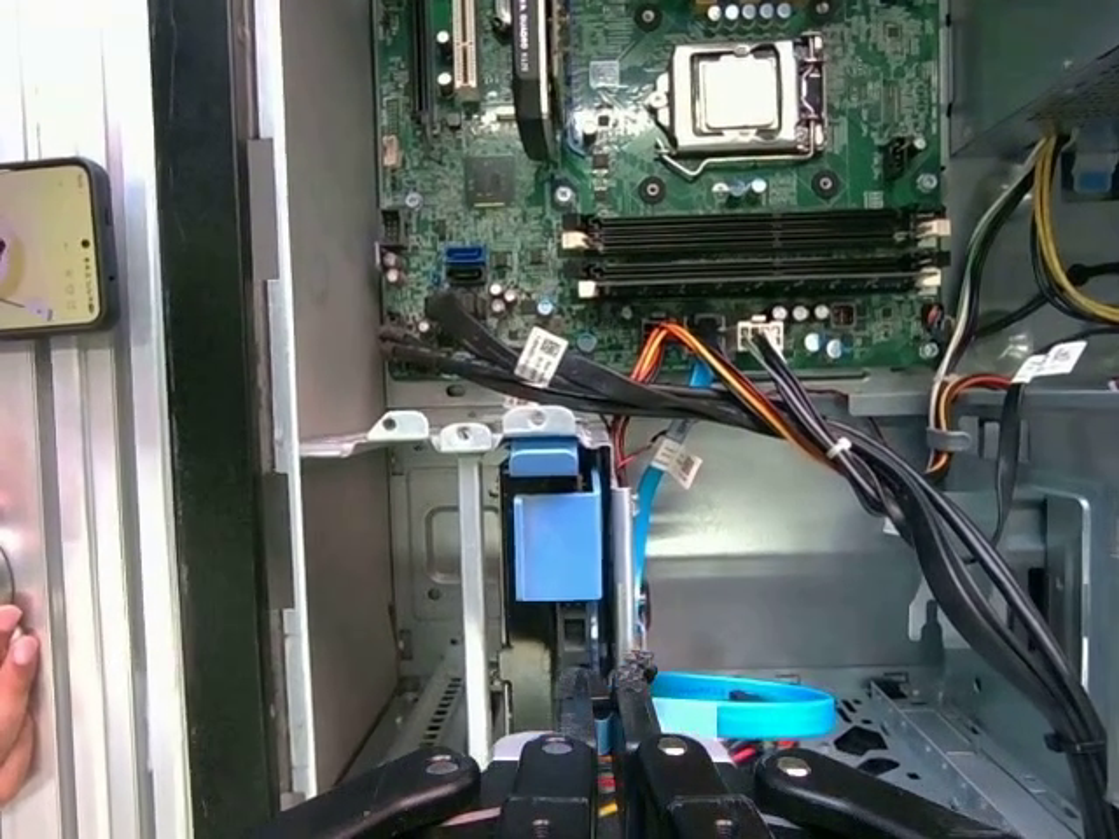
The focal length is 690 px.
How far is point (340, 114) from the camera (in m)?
0.260
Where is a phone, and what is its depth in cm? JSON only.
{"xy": [56, 201], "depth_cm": 31.4}
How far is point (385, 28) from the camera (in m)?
0.302
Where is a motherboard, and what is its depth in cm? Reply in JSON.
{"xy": [607, 170], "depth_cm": 30.0}
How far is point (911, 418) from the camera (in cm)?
31.0
